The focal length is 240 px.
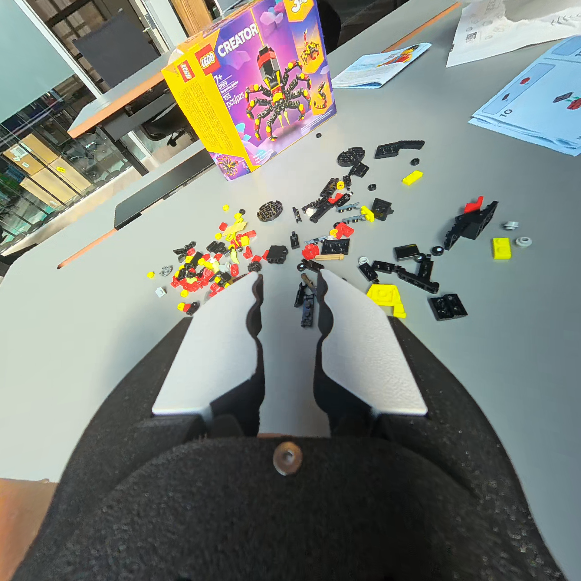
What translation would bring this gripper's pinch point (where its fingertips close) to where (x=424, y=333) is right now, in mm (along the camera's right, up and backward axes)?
(86, -37, -13)

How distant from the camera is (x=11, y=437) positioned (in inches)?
9.34

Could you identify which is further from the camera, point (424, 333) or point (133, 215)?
point (133, 215)

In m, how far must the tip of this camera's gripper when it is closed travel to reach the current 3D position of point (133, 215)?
0.42

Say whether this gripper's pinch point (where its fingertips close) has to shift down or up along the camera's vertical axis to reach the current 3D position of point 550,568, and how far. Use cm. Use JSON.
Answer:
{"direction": "down", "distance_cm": 5.5}

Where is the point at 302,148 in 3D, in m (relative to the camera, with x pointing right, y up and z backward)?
(0.017, 0.202, -0.346)

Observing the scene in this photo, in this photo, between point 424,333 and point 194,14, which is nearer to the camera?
point 424,333

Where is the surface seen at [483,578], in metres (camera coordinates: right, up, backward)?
(0.029, -0.043, -0.036)

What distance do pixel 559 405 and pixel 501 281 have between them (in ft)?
0.24

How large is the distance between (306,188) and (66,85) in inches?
156.10

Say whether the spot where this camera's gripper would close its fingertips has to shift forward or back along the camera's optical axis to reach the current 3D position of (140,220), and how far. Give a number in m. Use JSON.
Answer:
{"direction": "forward", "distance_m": 0.267}

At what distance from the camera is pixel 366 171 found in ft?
0.87

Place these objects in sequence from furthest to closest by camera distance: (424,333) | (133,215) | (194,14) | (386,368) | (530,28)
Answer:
(194,14) → (133,215) → (530,28) → (424,333) → (386,368)

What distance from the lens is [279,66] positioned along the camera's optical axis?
29.7 cm

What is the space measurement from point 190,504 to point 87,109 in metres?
2.24

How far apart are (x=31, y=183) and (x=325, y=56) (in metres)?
4.43

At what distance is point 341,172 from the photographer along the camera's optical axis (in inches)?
11.08

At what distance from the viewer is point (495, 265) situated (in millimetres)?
163

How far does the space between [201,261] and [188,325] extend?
206mm

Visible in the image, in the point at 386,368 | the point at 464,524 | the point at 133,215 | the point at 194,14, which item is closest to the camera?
the point at 464,524

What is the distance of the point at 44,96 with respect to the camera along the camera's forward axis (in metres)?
2.61

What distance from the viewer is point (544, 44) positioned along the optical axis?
274 mm

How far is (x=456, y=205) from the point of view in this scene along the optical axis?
20.0 cm

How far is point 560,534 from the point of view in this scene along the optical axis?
97mm

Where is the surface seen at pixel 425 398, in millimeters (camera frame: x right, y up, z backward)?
(36, -29, -65)

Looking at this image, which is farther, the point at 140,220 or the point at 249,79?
the point at 140,220
